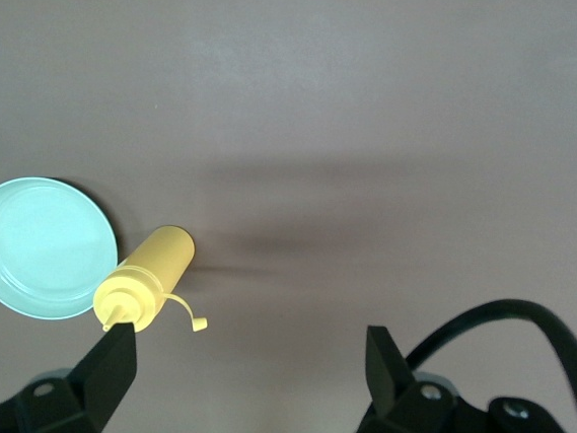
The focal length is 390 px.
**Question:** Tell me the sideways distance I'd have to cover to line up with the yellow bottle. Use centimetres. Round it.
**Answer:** It comes to 13 cm to the left.

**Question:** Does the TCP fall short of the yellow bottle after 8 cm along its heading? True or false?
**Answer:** True

